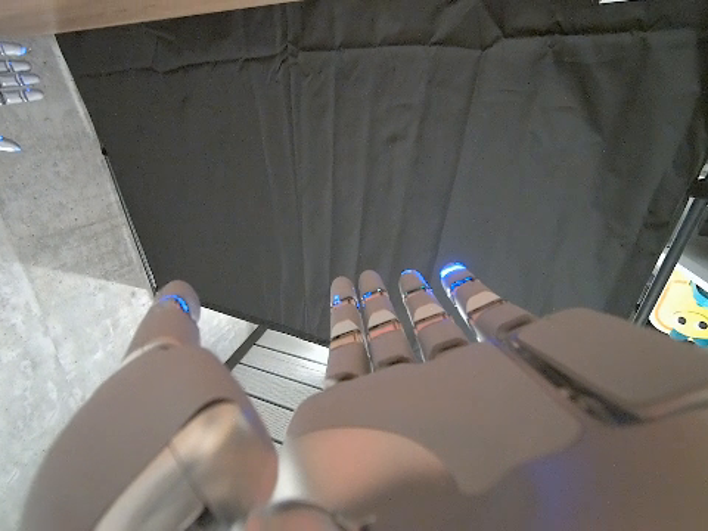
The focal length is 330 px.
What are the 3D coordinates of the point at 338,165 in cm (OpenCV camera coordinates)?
(-4.4, -22.7, 83.1)

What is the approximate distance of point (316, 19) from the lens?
69.6cm

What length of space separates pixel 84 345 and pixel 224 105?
97.4cm

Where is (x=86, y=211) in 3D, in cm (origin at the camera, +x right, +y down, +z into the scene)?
(-94.1, -17.5, 103.7)

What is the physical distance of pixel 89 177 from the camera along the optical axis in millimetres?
1033

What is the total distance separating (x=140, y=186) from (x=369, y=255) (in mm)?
841

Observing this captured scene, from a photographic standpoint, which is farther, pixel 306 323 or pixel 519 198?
pixel 306 323

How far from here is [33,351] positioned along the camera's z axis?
919 millimetres

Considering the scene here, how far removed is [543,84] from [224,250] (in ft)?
3.006

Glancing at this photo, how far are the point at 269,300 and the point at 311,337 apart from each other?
190 millimetres

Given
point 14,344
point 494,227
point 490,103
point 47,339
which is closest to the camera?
point 490,103

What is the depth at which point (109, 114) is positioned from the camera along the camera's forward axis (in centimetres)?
97.2

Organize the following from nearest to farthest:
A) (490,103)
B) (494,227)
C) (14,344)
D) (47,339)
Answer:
(490,103) → (494,227) → (14,344) → (47,339)

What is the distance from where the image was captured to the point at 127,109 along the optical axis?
36.99 inches

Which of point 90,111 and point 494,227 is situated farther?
point 90,111

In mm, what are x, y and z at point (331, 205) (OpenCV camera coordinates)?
(-66, -145, 883)

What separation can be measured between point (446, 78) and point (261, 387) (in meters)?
1.703

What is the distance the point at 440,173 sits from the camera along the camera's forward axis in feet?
2.527

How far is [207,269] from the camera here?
3.759 ft

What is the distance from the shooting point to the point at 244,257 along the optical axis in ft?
3.473

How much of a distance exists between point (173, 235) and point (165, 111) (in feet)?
1.327

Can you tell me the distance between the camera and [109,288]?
3.811 ft

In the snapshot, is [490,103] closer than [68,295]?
Yes
